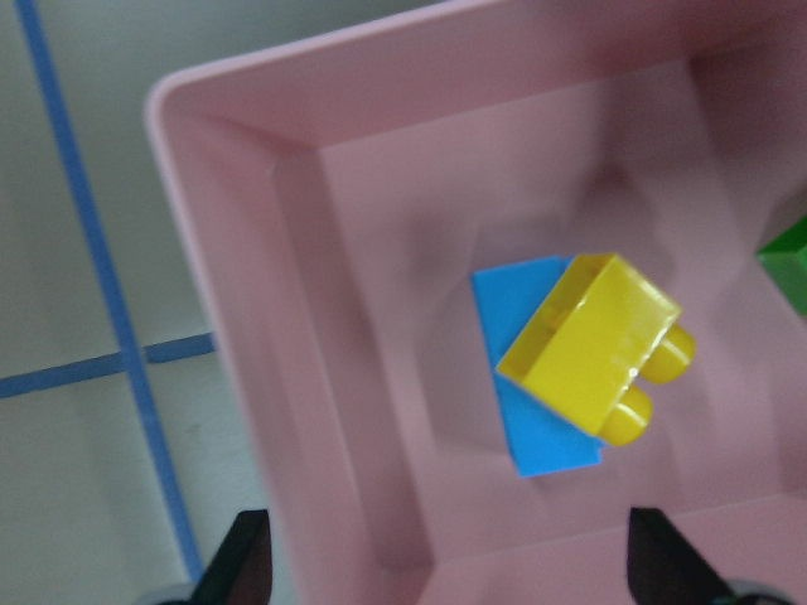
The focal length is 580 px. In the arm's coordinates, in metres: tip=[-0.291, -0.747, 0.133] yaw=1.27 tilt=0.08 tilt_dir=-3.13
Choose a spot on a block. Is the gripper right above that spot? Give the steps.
Block: at (545, 444)
Where the gripper would land: (440, 407)
Error right in the image ≈ 0.046 m
Error up in the image ≈ -0.011 m
Image right, in the arm's axes = (cos(yaw), sin(yaw)) = (cos(1.27), sin(1.27)) = (0.296, 0.955)
Image up, in the arm's axes = (-sin(yaw), cos(yaw)) = (-0.955, 0.296)
Move = error right · image right + error up · image up = 0.046 · (0.296, 0.955) + (-0.011) · (-0.955, 0.296) = (0.024, 0.041) m
Target = tip + move = (-0.291, -0.747) + (0.024, 0.041) = (-0.267, -0.706) m
Length of the move = √(0.024² + 0.041²) = 0.048 m
Lined up (within 0.02 m)? 0.048 ≥ 0.02, so no
